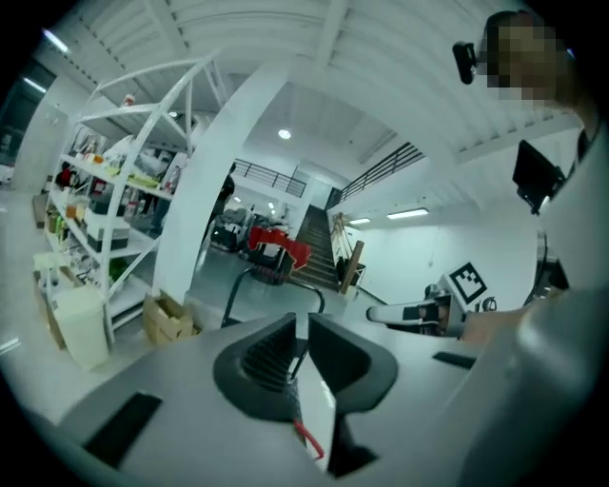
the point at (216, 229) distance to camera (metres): 2.91
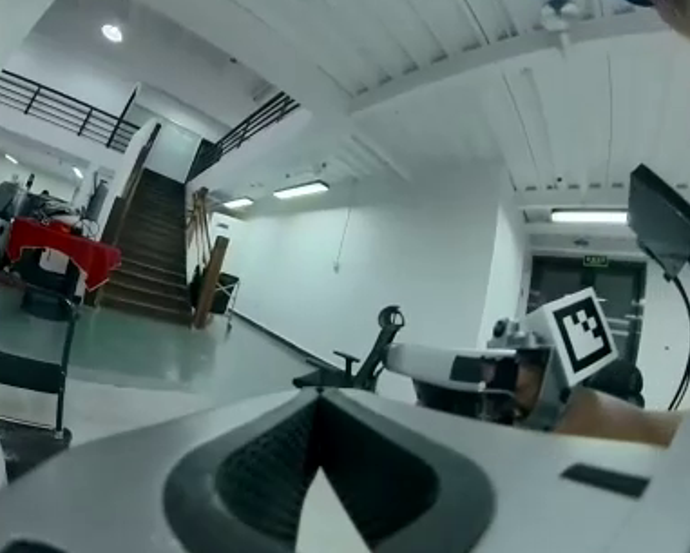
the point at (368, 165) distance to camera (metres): 3.34
